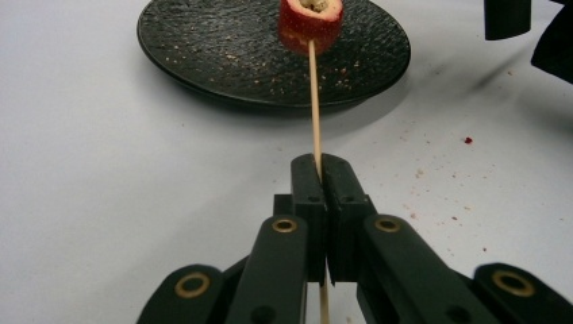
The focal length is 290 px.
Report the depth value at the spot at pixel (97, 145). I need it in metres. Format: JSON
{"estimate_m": 0.163}
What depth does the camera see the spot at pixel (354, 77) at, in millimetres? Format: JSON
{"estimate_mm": 204}
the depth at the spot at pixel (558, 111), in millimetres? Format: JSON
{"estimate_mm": 228}
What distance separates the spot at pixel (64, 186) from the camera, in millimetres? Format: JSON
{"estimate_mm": 144}
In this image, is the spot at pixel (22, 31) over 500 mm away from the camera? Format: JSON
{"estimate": false}
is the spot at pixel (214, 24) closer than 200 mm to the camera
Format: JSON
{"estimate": false}
